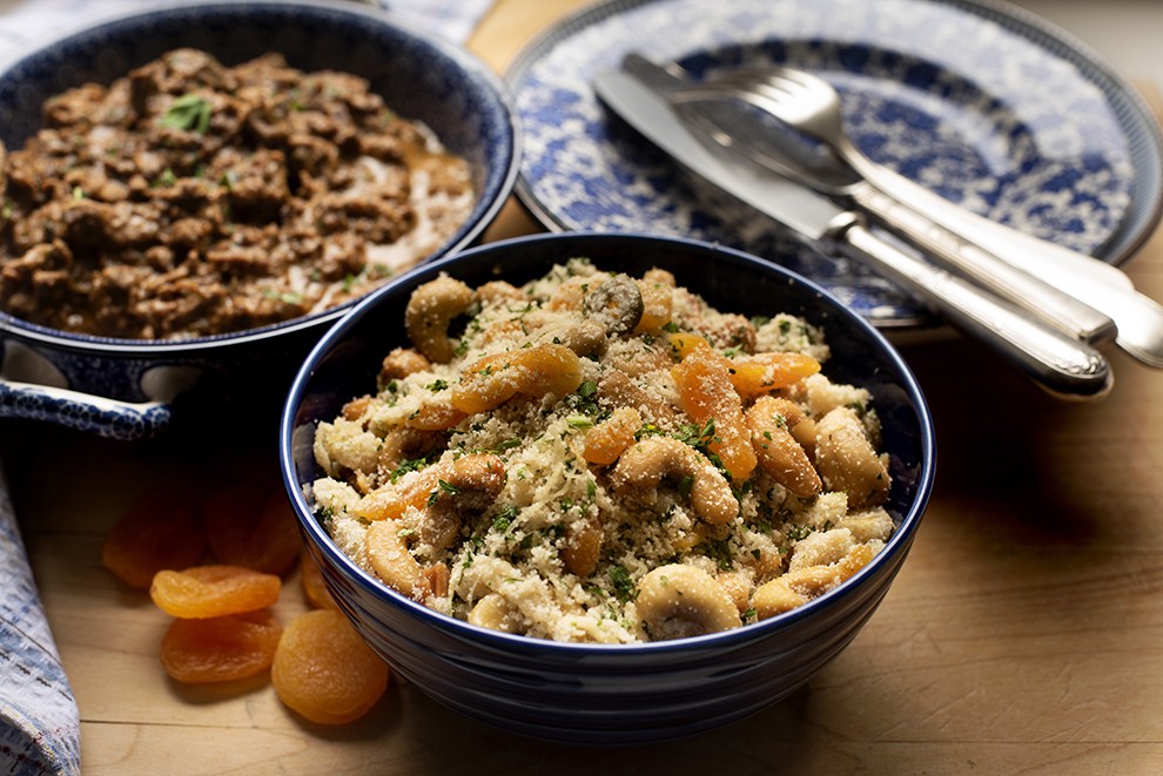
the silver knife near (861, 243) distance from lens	20.8 inches
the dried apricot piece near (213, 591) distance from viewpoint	17.9 inches
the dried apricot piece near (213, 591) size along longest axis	1.4 inches
